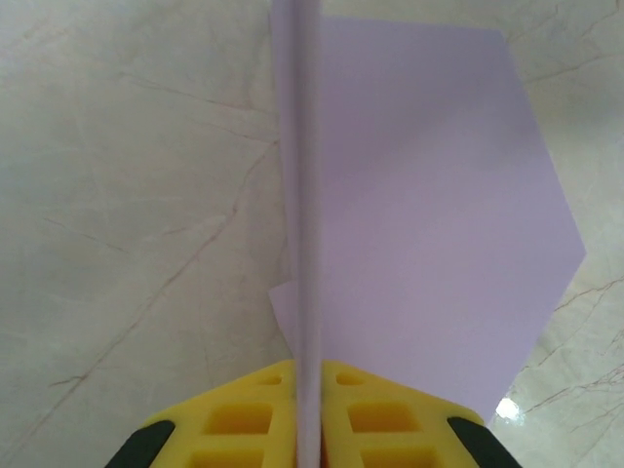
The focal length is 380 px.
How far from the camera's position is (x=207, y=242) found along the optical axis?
0.371 ft

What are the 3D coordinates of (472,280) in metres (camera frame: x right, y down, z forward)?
(0.055, 0.015, 0.125)

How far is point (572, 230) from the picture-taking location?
0.14 metres

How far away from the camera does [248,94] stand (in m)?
0.13

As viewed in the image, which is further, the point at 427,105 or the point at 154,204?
the point at 427,105

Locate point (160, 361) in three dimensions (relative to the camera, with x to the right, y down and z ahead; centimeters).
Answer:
(-3.9, 3.4, 10.2)

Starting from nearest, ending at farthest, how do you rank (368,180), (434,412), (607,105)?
(434,412) → (368,180) → (607,105)

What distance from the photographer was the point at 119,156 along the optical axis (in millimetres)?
116

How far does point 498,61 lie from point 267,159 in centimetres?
10.6

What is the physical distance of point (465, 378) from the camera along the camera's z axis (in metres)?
0.12

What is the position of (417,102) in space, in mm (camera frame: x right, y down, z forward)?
(41, -49, 140)

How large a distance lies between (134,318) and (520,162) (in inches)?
5.58

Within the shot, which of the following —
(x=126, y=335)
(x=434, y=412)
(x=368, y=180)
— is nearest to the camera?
(x=434, y=412)

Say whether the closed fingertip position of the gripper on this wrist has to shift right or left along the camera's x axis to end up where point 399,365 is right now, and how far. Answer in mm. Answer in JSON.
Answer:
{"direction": "right", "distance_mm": 27}

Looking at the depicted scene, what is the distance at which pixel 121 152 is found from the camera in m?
0.12

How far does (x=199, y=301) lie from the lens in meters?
0.11

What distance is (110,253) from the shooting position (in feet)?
0.35

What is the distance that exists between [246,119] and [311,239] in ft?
0.15

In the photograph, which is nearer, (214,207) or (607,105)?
(214,207)

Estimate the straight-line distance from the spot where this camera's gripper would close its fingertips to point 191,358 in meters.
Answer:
0.03

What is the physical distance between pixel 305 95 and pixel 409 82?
4.1 cm

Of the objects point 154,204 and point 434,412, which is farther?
point 154,204

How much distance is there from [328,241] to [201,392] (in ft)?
0.18

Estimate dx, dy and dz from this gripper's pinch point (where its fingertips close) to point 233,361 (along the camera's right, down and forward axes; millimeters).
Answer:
(-21, 0, 13)

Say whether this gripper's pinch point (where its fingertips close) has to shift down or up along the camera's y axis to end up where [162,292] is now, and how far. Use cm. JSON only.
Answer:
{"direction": "up", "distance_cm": 1.9}

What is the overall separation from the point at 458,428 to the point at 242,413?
0.04 m

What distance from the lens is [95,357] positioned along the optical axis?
0.10 m
